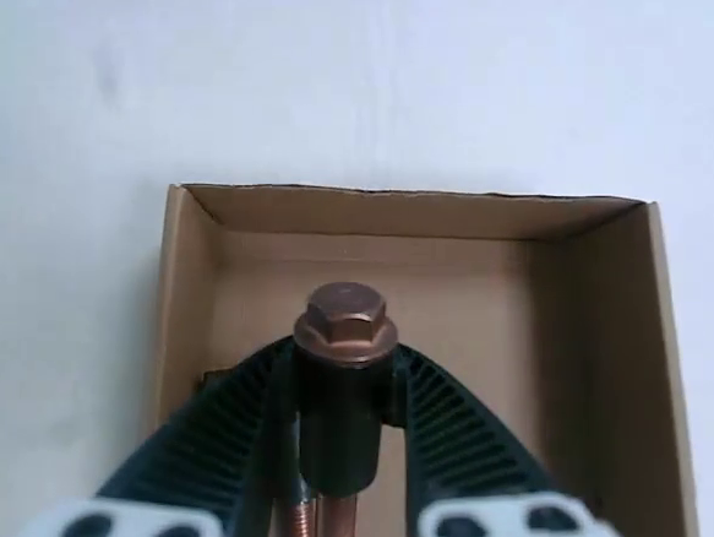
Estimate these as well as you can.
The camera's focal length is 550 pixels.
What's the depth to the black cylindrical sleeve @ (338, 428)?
12.2 centimeters.
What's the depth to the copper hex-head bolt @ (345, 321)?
11.4 centimeters.
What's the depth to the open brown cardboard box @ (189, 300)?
17.3 centimeters.
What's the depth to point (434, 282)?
20.9 centimeters.
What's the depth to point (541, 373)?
20.6 centimeters.
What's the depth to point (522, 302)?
21.1 centimeters.
